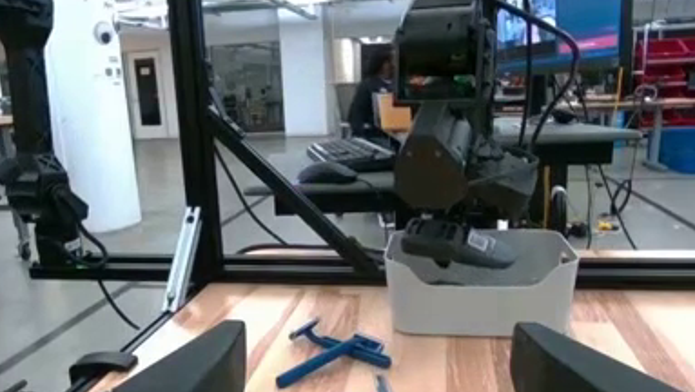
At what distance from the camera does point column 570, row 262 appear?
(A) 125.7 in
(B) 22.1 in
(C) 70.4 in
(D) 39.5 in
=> (B) 22.1 in
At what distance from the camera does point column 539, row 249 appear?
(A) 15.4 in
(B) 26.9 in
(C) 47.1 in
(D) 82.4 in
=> (B) 26.9 in
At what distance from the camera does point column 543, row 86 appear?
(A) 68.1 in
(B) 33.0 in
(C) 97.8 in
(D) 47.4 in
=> (D) 47.4 in
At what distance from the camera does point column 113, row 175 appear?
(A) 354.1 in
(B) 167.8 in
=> (B) 167.8 in
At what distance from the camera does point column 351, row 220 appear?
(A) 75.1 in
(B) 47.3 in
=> (B) 47.3 in
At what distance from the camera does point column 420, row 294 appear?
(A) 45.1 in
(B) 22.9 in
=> (B) 22.9 in
